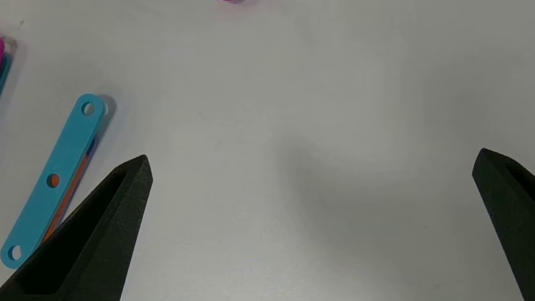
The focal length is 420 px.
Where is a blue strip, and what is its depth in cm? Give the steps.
Location: (80, 130)
Opposite edges: (11, 268), (98, 98)
Size in pixels = sqrt((98 - 11)^2 + (268 - 98)^2) = 191 px
True size: about 11.8 cm
Distance = focal length * true size / size in pixels = 420 * 11.8 / 191 = 25.9 cm
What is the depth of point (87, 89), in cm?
27.9
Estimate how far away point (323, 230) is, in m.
0.243
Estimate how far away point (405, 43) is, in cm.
25.0
